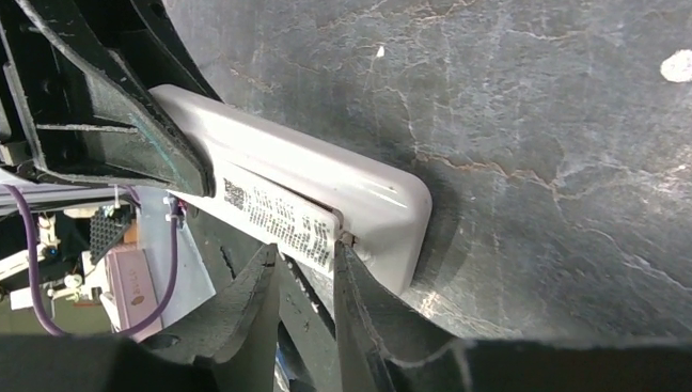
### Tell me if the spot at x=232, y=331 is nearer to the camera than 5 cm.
no

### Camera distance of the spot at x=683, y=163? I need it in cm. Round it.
10 cm

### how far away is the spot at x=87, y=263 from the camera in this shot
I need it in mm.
1273 mm

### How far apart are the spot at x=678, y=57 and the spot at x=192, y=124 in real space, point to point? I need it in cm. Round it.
15 cm

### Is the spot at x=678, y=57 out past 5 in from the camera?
no

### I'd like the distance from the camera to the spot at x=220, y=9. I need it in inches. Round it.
13 in

